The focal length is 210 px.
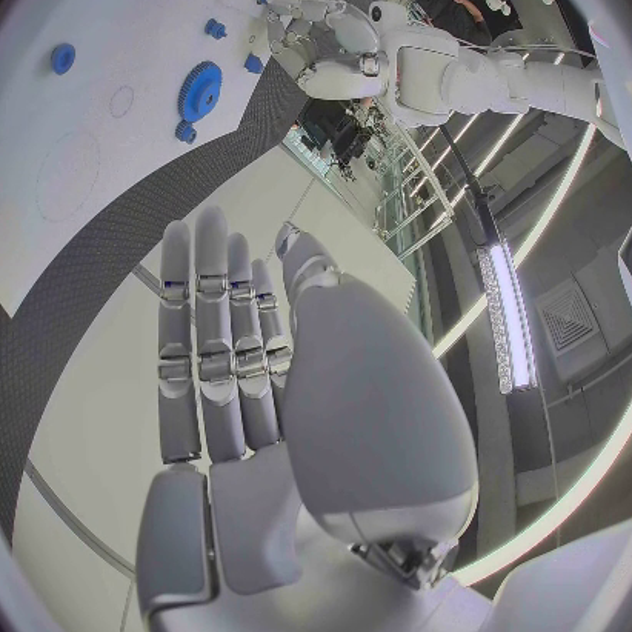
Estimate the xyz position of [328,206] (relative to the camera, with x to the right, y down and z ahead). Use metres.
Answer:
(0.077, -0.545, 1.230)

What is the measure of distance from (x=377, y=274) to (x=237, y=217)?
36.85 inches

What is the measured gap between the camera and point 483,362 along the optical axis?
185.8 cm

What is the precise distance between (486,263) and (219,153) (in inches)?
30.27

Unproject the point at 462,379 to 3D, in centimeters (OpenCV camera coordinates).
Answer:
(169.4, 58.8, 203.1)

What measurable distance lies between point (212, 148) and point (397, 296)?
55.16 inches

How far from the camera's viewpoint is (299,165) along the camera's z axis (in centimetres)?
114.5

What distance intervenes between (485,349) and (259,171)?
100.95 inches

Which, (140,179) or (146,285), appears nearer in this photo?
(140,179)

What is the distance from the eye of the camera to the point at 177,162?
0.216 metres

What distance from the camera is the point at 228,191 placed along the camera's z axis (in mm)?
1008

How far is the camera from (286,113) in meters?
0.460

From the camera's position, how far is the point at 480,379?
6.036 feet

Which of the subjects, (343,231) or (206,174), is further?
(343,231)

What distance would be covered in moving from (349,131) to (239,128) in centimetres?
173.8

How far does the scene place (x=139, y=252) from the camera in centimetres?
24.7

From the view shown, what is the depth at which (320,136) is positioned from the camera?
1.490 meters

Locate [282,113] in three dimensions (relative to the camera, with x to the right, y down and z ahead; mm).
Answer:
(-87, -419, 436)

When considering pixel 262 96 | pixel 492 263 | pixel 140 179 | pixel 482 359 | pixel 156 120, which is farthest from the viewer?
pixel 482 359

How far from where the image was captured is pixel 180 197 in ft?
0.930

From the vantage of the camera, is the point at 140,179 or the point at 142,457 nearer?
the point at 140,179

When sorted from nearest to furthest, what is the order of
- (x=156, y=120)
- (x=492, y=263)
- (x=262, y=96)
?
1. (x=156, y=120)
2. (x=262, y=96)
3. (x=492, y=263)

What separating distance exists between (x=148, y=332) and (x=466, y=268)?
3.155m
